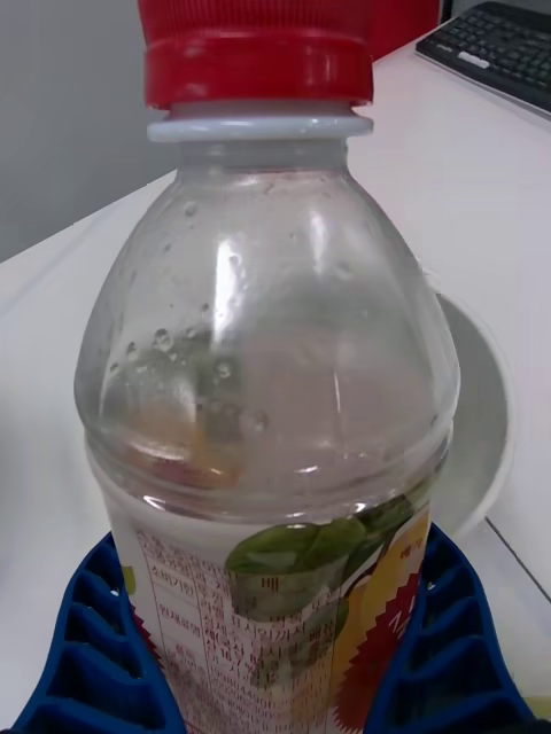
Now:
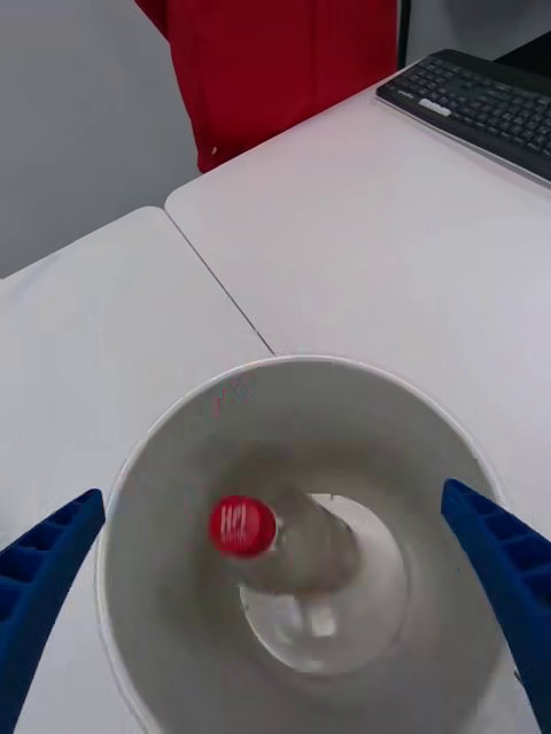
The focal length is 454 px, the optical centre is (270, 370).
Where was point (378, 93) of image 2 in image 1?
[418, 48]
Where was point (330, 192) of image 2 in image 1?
[366, 144]
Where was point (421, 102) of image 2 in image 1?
[460, 55]
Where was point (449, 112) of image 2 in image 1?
[487, 64]
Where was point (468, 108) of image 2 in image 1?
[507, 59]
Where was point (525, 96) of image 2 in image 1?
out of view
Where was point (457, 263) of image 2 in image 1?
[487, 208]
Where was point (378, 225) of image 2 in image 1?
[412, 174]
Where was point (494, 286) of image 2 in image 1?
[521, 228]
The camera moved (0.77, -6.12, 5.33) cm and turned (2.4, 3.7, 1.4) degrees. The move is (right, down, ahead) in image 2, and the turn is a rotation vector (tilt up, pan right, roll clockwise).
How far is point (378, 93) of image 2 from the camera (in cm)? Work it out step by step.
Match in image 1: (418, 48)
Lens distortion: too large to triangulate
Estimated depth ≈ 78.5 cm
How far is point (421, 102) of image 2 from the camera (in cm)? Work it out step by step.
Match in image 1: (460, 55)
Lens distortion: too large to triangulate
Estimated depth ≈ 74.2 cm
